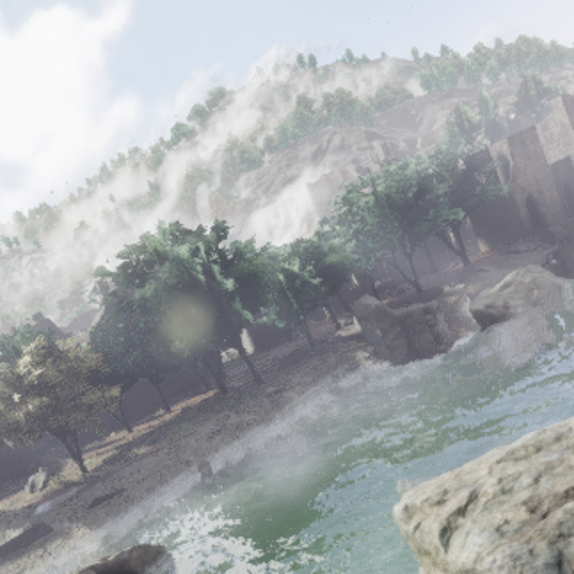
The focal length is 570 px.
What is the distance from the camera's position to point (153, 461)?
98.2ft

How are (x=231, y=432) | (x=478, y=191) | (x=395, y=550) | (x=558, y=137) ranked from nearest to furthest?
(x=395, y=550) < (x=231, y=432) < (x=478, y=191) < (x=558, y=137)

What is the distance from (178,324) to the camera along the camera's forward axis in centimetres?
3944

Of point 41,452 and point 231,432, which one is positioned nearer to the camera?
point 231,432

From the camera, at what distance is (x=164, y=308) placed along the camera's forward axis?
36.5 metres

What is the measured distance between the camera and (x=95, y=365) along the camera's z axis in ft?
99.8

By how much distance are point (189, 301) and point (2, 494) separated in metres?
17.6

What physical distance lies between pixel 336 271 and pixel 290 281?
5.46 metres

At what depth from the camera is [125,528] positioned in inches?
917

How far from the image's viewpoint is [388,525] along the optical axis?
17792 mm

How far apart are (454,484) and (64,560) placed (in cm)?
1796

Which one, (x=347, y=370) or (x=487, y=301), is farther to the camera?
(x=347, y=370)

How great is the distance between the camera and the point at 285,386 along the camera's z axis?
37.3 metres

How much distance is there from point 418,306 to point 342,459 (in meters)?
23.6

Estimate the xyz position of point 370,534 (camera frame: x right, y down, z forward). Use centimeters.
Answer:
(267, 800, 1759)

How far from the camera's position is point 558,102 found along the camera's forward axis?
65.7 metres

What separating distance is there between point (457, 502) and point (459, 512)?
30 centimetres

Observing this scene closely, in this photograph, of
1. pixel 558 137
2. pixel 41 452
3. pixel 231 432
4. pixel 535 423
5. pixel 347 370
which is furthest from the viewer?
pixel 558 137

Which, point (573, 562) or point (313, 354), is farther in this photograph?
point (313, 354)

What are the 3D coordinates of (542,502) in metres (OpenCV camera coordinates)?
(4.67, 4.01, 10.45)

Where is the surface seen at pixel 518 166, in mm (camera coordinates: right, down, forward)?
(22280, -11101, 61519)

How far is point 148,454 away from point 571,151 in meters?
56.5

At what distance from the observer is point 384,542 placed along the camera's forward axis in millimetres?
16706
